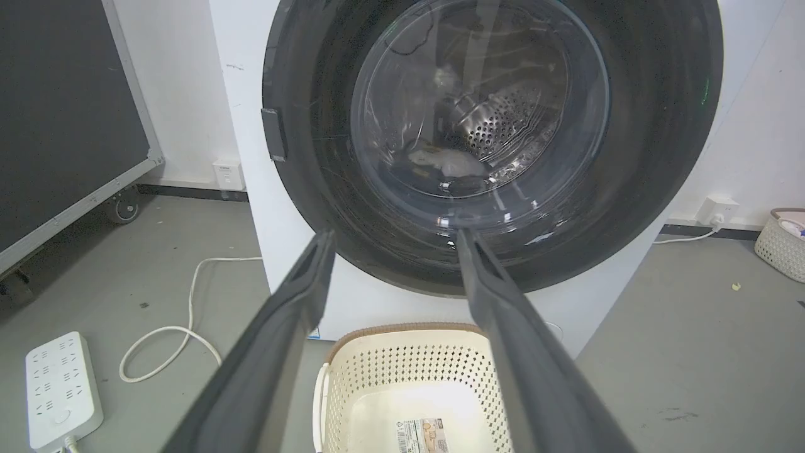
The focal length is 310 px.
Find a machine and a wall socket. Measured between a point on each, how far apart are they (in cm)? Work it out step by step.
Machine: at (499, 117), depth ≈ 39.8 cm
Wall socket: at (719, 205), depth ≈ 96.2 cm
Offset in the image plane ≈ 93.6 cm
Depth offset = 96.2 - 39.8 = 56.4 cm
Straight-line distance = √(offset in the image plane² + depth offset²) = √(93.6² + 56.4²) = 109.3 cm
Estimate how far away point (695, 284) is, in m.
0.857
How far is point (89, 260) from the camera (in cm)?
84.3
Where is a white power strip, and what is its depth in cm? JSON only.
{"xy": [65, 414], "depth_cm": 48.4}
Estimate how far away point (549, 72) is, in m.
0.355
